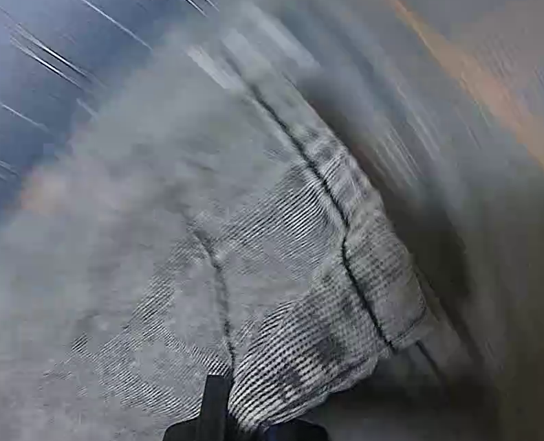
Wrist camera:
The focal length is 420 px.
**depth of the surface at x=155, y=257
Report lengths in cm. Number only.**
22.2

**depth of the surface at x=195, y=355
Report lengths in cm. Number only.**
17.9

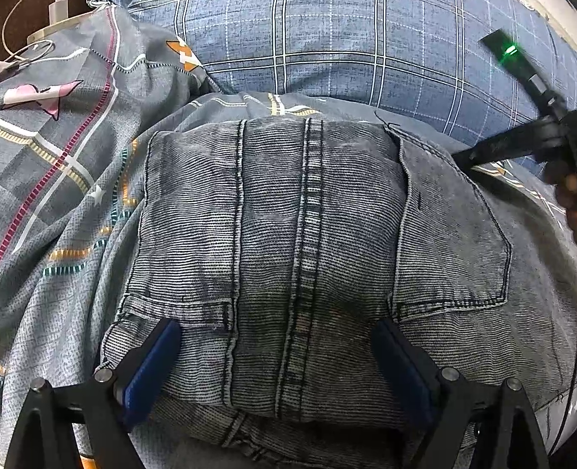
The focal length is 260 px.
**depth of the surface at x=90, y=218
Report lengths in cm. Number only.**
13.4

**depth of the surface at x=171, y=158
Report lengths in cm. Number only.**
13.4

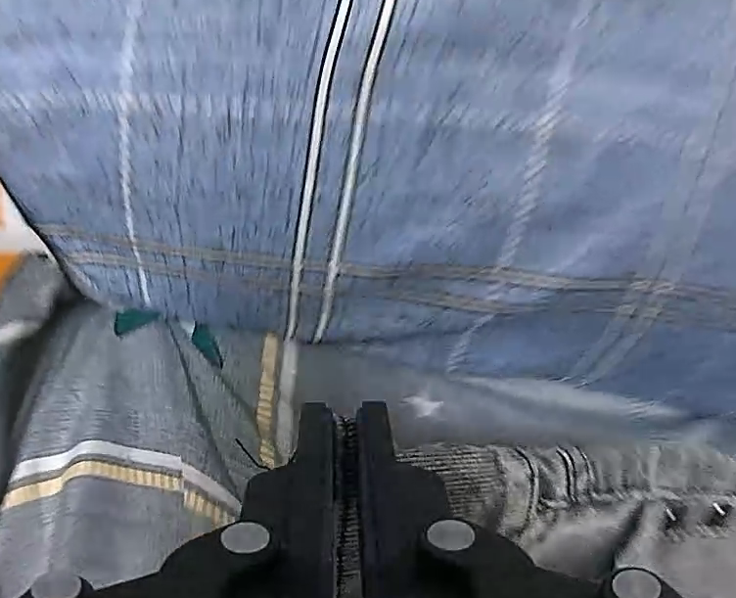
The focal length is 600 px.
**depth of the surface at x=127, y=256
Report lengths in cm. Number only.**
25.9

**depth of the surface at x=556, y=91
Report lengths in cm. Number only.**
21.3

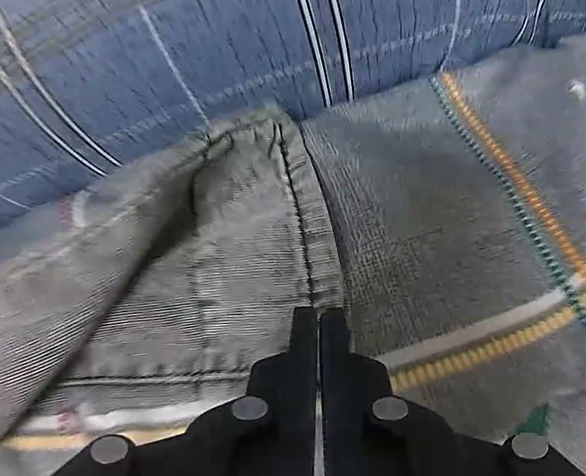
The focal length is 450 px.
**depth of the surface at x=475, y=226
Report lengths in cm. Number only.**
20.3

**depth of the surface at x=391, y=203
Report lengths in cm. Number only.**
21.5

